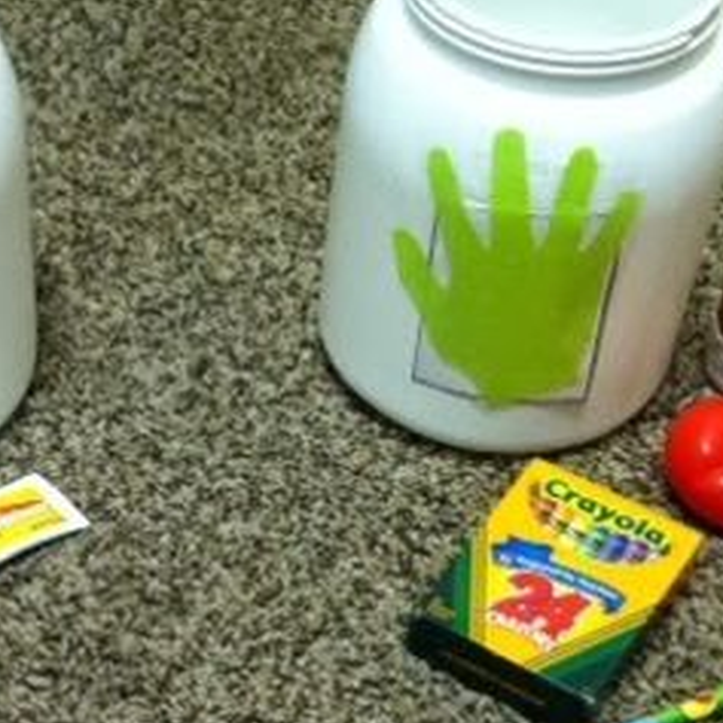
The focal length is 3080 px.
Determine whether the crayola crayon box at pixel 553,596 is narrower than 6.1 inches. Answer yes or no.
yes

